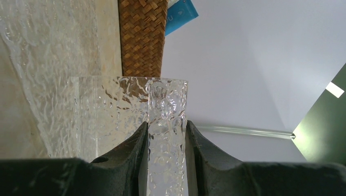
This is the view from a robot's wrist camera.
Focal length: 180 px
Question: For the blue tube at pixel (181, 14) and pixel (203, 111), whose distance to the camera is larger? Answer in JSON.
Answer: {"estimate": "pixel (203, 111)"}

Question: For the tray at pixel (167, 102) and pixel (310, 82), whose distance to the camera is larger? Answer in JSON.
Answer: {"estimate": "pixel (310, 82)"}

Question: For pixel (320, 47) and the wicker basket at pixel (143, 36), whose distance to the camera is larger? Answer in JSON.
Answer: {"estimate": "pixel (320, 47)"}

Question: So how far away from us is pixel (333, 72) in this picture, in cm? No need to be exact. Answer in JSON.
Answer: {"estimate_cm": 85}

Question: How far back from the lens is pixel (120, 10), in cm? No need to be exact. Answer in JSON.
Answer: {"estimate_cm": 28}

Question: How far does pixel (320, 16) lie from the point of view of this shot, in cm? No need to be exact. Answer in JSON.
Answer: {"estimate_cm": 70}

